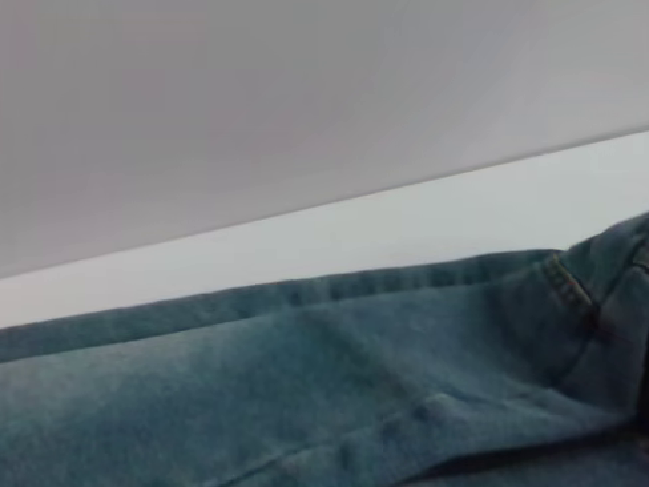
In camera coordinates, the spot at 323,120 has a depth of thirty-six centimetres.
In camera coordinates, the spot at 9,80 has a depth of twenty-seven centimetres.
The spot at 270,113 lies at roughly thirty-four centimetres from the camera.
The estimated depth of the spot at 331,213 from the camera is forty-one centimetres.
